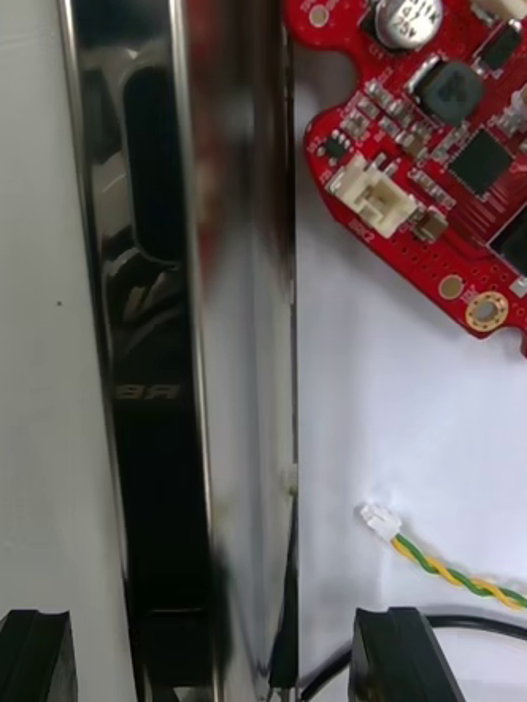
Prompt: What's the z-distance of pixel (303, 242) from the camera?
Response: 9.1cm.

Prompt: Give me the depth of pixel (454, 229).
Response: 8.3cm.

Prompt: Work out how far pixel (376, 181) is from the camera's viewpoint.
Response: 7.1cm.

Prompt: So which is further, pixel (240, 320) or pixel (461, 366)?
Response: Pixel (461, 366).

